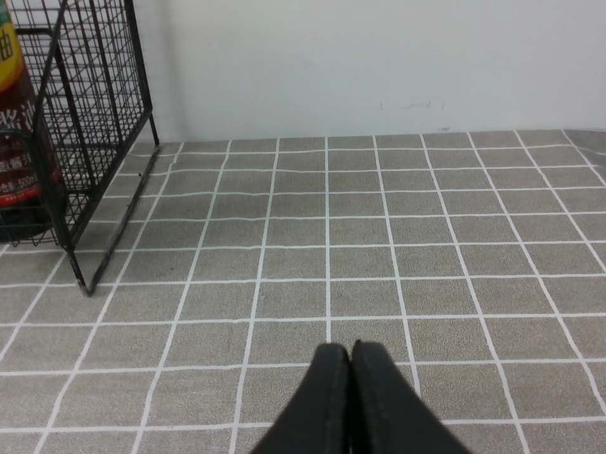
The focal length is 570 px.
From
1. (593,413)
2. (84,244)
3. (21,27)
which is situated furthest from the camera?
(21,27)

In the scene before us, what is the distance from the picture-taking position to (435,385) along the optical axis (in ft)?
1.012

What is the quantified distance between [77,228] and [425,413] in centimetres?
34.0

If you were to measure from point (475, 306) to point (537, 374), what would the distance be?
0.202 feet

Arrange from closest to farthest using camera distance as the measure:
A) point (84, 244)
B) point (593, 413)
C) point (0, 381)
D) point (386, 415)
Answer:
point (386, 415) → point (593, 413) → point (0, 381) → point (84, 244)

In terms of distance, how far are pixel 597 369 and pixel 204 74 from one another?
1.370 feet

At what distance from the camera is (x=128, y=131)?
0.522 meters

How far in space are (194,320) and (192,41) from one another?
0.947ft

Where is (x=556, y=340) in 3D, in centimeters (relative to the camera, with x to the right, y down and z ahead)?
(15.0, 6.7, 33.3)

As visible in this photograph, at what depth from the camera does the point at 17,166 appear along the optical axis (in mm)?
347

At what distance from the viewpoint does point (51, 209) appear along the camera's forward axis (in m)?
0.351

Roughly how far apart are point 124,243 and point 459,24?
13.62 inches

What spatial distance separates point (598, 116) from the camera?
55.6cm

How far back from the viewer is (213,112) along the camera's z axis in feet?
1.883

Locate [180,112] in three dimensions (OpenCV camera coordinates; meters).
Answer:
(-0.120, -0.113, 0.576)

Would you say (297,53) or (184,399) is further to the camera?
(297,53)

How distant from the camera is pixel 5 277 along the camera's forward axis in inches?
16.08

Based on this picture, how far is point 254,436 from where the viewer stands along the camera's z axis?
289 mm

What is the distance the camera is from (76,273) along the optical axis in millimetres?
380

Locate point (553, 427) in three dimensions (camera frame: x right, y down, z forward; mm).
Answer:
(127, 102, 284)

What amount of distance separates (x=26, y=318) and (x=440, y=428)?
0.351 m

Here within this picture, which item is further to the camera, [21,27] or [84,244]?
[21,27]

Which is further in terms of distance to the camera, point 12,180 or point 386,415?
point 12,180
